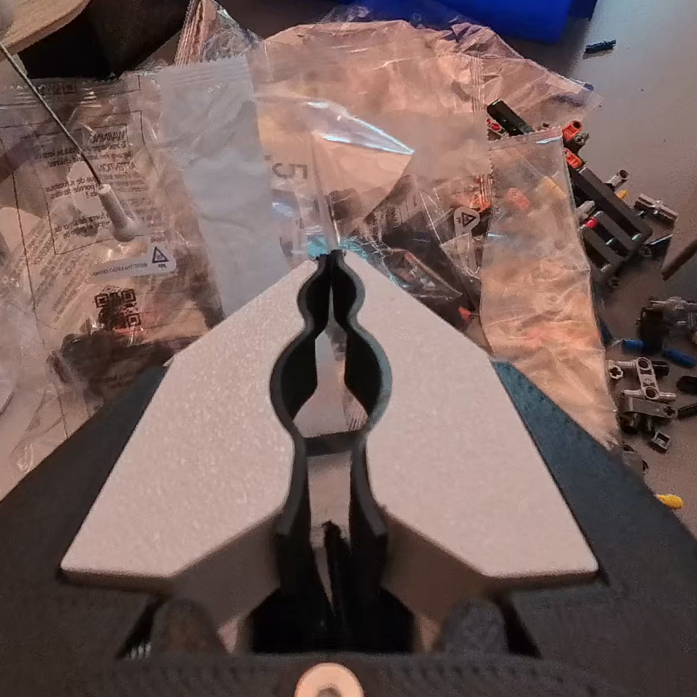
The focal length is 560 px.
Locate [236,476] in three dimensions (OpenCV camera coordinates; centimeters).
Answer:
(-1.5, 1.7, 7.6)

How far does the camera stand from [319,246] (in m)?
0.29

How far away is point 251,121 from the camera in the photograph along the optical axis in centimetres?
17.2

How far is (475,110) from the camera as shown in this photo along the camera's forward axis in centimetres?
31.3

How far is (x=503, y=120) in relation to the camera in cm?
32.9

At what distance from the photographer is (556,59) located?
16.88 inches

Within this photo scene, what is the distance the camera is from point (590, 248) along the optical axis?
311 mm

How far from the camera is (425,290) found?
28.7 centimetres

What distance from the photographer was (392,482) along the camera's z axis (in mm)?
75

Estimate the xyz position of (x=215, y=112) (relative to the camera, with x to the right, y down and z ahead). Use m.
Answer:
(-0.042, -0.075, 0.169)

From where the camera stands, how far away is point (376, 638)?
22.8 centimetres

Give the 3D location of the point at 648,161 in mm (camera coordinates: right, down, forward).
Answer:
(199, -127, 369)
